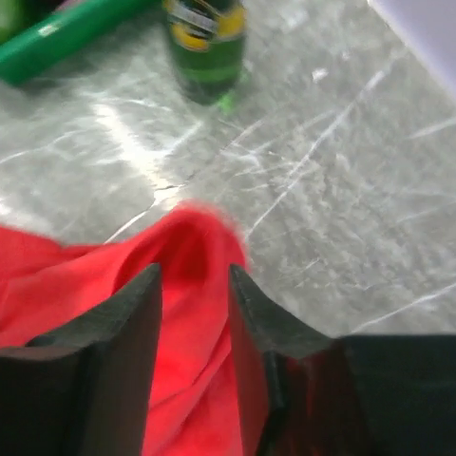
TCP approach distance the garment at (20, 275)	0.096 m
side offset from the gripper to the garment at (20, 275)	0.163 m to the left
